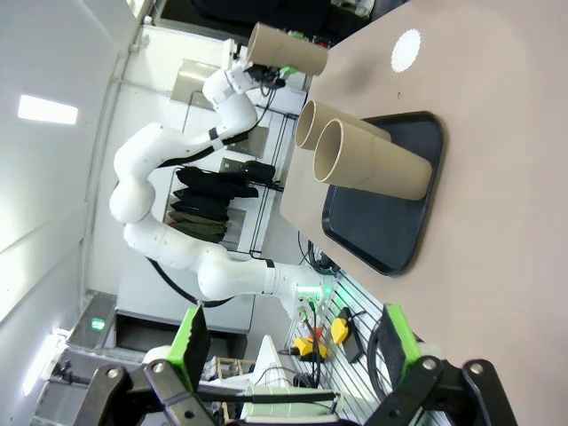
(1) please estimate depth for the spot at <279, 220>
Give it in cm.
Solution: Approx. 415 cm.
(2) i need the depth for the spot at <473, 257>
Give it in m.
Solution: Approx. 0.34 m.
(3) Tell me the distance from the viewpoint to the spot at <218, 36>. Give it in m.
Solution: Approx. 4.01 m.
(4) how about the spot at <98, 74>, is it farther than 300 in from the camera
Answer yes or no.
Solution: No.
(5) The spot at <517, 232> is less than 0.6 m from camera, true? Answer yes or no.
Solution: Yes.
